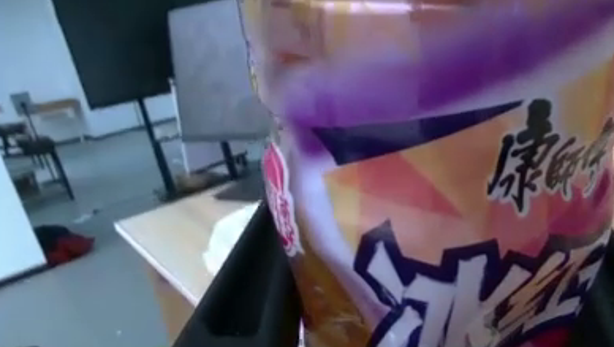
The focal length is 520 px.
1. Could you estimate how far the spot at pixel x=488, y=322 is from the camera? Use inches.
2.8 in
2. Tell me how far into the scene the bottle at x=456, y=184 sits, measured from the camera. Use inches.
2.4 in
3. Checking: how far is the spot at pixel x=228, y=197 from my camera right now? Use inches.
42.8 in
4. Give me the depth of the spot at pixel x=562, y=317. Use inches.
3.0 in
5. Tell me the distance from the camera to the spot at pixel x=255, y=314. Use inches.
3.5 in
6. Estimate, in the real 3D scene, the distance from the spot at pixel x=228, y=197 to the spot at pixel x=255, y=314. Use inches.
39.7 in
